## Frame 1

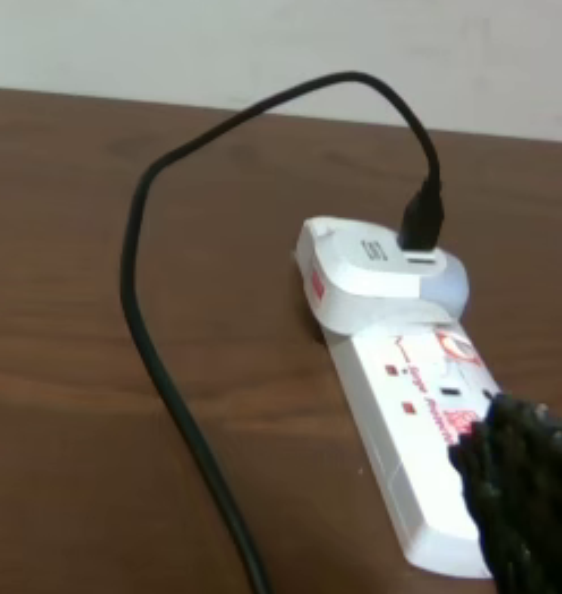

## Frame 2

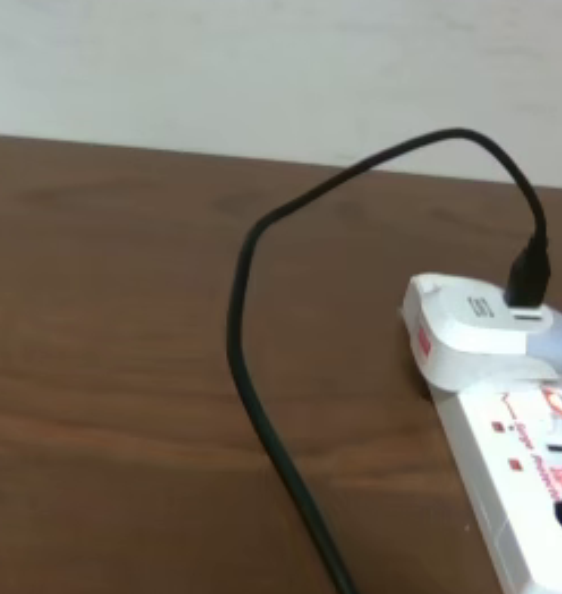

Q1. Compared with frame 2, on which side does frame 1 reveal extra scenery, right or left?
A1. right

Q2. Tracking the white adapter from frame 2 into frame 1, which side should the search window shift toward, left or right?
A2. left

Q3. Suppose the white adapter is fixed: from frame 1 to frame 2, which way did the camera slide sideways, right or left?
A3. left

